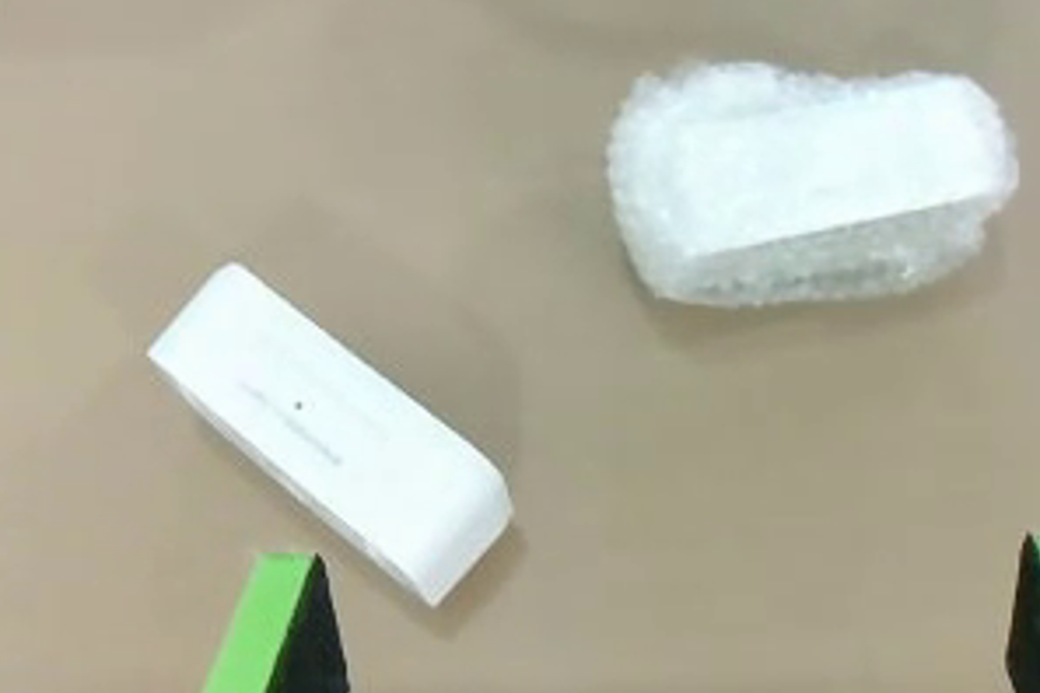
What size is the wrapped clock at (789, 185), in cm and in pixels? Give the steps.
True size ≈ 15.5 cm
Edges: (611, 185), (1017, 185)
Apparent size = 1017 − 611 = 406 px
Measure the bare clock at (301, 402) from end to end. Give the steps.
True size ≈ 14.0 cm
Edges: (186, 307), (485, 555)
Apparent size = √((485 − 186)² + (555 − 307)²) = 388 px
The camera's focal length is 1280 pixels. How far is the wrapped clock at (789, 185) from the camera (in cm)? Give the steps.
Distance from the camera = focal length × true size / apparent size = 1280 × 15.5 / 406 = 48.9 cm
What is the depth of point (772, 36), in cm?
60.4
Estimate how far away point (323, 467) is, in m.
0.41
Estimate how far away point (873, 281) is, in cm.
51.6
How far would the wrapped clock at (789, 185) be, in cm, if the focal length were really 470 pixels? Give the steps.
Distance from the camera = focal length × true size / apparent size = 470 × 15.5 / 406 = 17.9 cm
